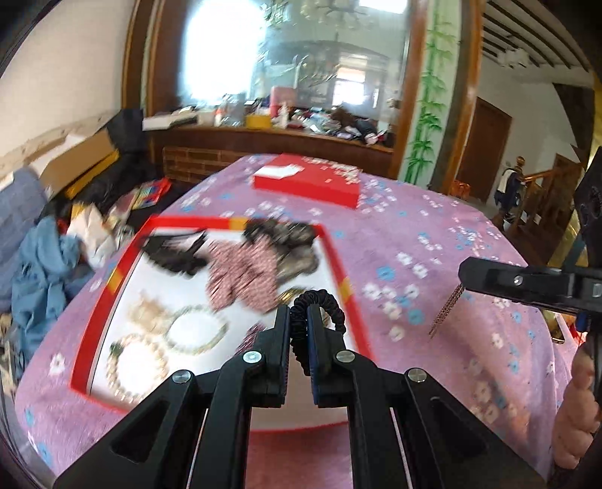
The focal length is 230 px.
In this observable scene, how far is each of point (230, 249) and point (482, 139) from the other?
4984mm

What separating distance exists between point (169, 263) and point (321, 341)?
222 mm

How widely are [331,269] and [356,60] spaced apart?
0.969m

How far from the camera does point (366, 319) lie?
244mm

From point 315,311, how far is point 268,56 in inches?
45.99

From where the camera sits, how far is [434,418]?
44mm

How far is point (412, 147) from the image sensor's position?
880mm

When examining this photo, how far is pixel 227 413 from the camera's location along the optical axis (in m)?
0.050

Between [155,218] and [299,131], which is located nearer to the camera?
[155,218]

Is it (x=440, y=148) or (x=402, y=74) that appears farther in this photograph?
(x=440, y=148)

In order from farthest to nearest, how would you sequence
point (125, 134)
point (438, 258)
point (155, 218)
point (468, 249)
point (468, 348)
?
point (125, 134) > point (468, 249) > point (438, 258) > point (155, 218) > point (468, 348)

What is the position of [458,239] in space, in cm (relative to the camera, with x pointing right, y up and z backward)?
(37.3, 2.9, -45.1)

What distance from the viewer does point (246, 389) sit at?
0.064 m

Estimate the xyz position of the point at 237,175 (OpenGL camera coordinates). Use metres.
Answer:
(-0.154, 0.191, -0.542)

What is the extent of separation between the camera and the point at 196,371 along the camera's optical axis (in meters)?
0.165

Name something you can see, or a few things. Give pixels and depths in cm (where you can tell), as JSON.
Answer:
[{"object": "black spiral hair tie", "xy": [325, 302]}, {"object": "purple flowered cloth", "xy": [451, 244], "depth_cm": 42.2}, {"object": "mirror", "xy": [301, 66]}, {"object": "red-rimmed box", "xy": [101, 316]}, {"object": "red box lid", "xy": [306, 184], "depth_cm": 47.4}]

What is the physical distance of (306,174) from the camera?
52.0cm

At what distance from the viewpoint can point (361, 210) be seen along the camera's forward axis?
480 mm
